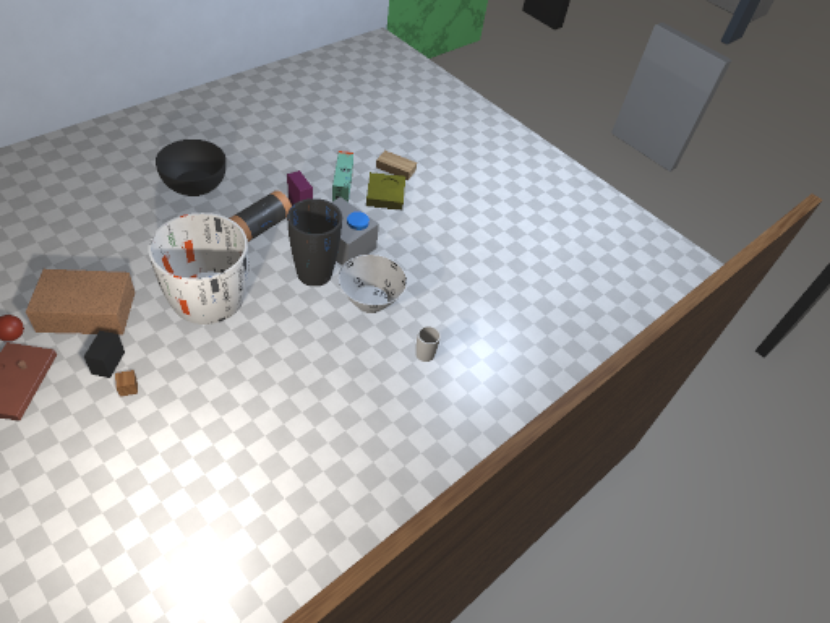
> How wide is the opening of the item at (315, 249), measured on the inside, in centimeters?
7.8 cm.
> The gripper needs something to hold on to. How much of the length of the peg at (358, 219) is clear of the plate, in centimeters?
0.8 cm.
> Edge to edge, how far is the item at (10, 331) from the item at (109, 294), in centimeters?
1.1 cm.
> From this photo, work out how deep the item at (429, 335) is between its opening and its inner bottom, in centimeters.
4.6 cm.
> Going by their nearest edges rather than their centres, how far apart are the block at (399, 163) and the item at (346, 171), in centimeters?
5.4 cm.
